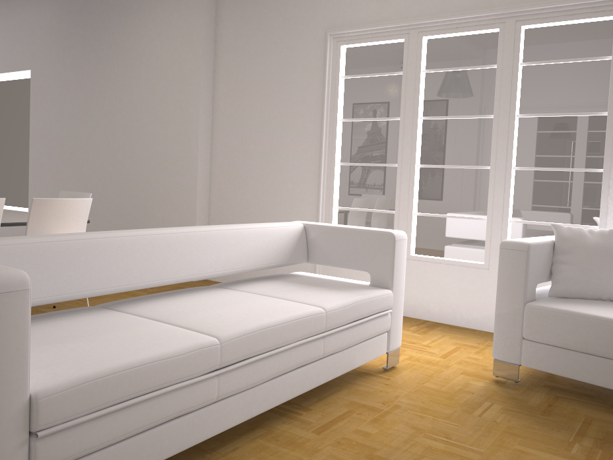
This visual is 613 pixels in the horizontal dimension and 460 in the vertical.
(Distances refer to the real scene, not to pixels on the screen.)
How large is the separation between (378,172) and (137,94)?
3123mm

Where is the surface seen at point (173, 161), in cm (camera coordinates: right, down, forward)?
(-145, -75, 635)

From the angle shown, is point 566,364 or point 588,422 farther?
point 566,364

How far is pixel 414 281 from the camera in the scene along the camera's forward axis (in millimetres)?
5011

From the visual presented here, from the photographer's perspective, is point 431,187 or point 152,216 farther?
point 152,216

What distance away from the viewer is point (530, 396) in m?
3.26

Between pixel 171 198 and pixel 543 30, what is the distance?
13.1 feet

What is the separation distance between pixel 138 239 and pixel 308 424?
117cm

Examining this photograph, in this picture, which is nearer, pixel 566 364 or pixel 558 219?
pixel 566 364

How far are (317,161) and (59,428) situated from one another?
4.09 metres

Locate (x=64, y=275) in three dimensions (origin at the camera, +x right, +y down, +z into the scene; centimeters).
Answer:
(-98, 18, 237)

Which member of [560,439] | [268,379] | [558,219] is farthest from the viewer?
[558,219]

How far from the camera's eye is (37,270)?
7.48 feet

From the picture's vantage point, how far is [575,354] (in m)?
3.16

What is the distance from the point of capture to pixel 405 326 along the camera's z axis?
472 centimetres

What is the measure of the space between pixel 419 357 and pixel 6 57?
7.35 meters

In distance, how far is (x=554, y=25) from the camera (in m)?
4.33

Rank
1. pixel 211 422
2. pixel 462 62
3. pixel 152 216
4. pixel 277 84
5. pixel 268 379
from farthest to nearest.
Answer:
1. pixel 152 216
2. pixel 277 84
3. pixel 462 62
4. pixel 268 379
5. pixel 211 422

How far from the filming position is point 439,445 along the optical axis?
2.59 meters

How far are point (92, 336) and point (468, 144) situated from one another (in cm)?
350

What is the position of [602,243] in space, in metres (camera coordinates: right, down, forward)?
(1.77, 0.08, 3.51)

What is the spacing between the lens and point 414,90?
4927 mm

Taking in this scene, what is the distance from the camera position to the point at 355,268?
3.62 meters
